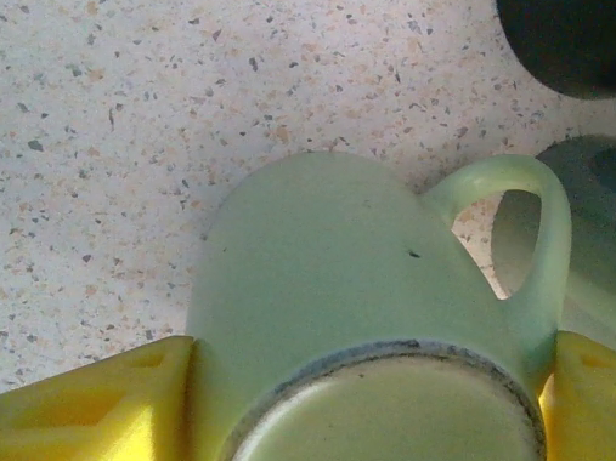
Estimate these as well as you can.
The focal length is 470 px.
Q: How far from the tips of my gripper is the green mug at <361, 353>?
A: ~25 mm
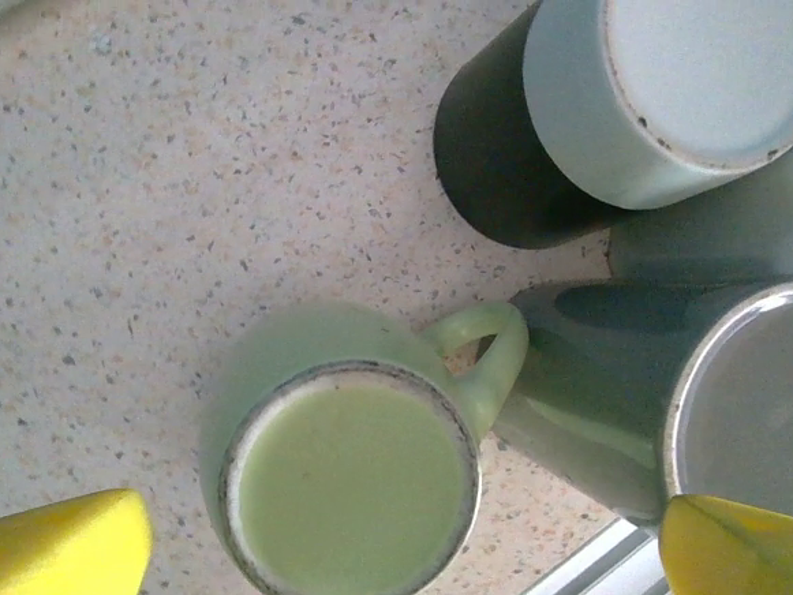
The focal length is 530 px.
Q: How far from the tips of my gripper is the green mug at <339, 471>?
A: ~26 mm
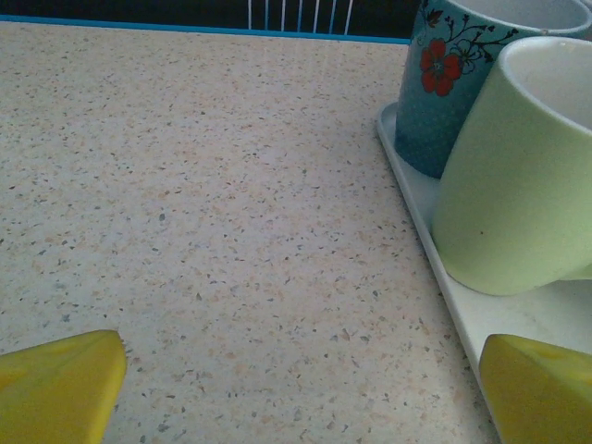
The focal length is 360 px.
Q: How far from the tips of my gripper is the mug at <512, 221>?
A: ~105 mm
